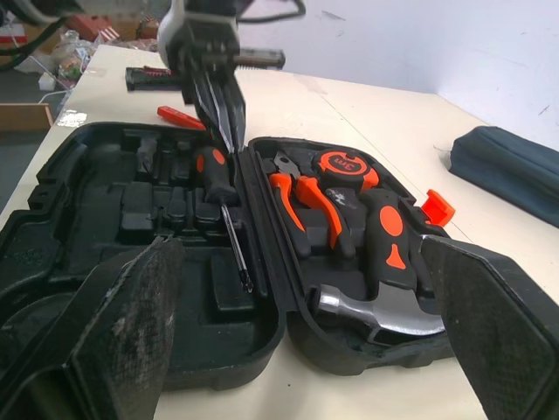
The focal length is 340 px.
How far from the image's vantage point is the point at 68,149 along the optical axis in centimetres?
25.8

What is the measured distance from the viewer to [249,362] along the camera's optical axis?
0.15 m

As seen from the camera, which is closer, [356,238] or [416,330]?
[416,330]

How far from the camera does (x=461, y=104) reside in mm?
772

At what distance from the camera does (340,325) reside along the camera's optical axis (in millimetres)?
187

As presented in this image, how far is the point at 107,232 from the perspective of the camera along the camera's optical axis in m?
0.21

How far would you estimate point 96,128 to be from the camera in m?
0.29

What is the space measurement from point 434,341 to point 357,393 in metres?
0.05

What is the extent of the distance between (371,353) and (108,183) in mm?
214

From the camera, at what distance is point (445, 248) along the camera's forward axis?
0.09 meters

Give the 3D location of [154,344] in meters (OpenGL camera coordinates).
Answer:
(-0.027, -0.028, -0.072)

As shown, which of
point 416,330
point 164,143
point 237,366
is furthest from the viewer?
point 164,143

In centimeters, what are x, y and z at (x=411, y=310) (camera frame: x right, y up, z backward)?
(7.4, -5.6, -19.4)

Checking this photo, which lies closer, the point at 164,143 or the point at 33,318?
the point at 33,318

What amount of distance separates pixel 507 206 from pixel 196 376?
0.42 m

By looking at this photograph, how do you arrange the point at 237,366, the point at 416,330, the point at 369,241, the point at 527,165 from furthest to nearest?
the point at 527,165 → the point at 369,241 → the point at 416,330 → the point at 237,366

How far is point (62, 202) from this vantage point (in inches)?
8.42

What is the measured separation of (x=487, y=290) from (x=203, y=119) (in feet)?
0.73

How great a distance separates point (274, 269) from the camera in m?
0.20

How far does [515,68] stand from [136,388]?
2.774ft

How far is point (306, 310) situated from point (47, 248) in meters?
0.14

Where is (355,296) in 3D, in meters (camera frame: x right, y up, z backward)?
(0.044, -0.050, -0.202)

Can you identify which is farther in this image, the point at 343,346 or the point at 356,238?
the point at 356,238
